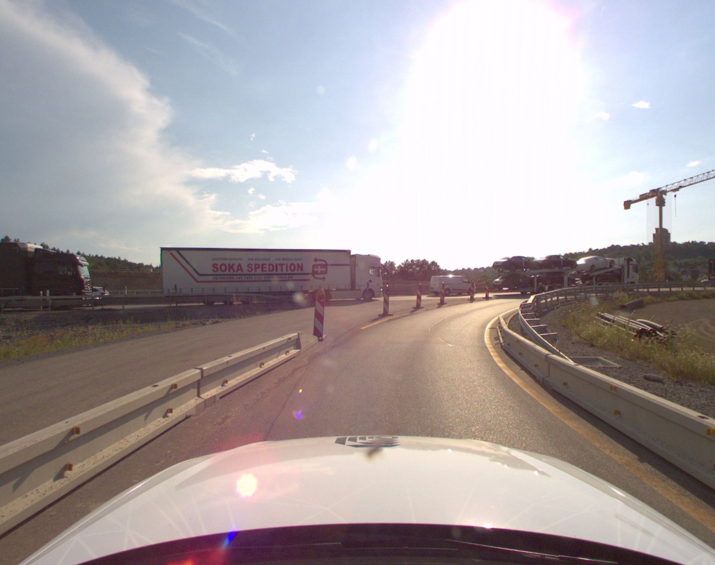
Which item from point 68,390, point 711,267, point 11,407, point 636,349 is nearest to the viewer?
point 11,407

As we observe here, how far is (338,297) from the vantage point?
30518mm

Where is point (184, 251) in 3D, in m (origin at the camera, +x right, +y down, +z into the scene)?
(-11.74, -2.07, 26.39)

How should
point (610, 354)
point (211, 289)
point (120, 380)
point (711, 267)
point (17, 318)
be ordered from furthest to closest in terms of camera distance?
point (711, 267) → point (211, 289) → point (17, 318) → point (610, 354) → point (120, 380)

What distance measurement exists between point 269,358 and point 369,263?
2468 centimetres

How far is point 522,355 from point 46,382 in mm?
8681

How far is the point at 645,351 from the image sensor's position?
32.7ft

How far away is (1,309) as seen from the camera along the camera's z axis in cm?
2050

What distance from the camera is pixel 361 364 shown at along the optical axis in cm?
787

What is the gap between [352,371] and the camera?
23.2ft

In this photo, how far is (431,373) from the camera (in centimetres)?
689

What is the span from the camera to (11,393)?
5475 mm

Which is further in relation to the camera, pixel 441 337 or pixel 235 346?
pixel 441 337

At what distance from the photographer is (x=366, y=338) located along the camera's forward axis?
11.7 m

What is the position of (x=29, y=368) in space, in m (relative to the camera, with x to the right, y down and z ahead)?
(-5.99, 1.55, 7.06)

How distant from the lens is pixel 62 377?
6.42 m

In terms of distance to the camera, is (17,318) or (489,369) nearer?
(489,369)

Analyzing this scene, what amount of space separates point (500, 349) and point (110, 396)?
846cm

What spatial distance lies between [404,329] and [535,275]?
2883cm

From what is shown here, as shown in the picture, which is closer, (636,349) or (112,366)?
(112,366)

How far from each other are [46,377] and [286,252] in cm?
2280

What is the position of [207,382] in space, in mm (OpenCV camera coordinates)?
(-1996, 1310, 5117)

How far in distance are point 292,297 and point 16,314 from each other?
15873 millimetres
